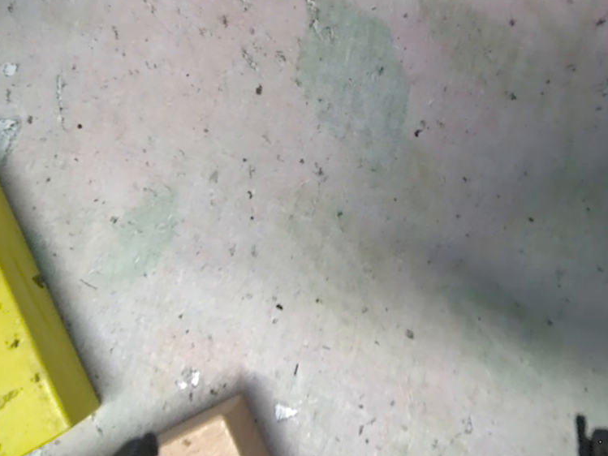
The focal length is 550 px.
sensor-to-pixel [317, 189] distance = 16.4 cm
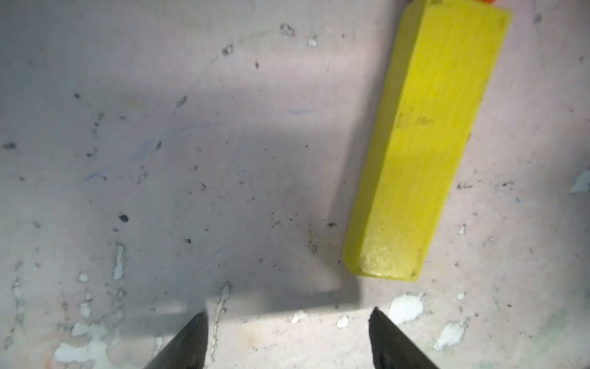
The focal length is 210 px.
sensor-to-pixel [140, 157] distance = 7.6 cm
